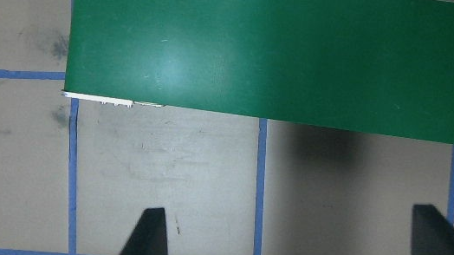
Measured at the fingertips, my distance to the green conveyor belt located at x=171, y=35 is 30.2 centimeters.
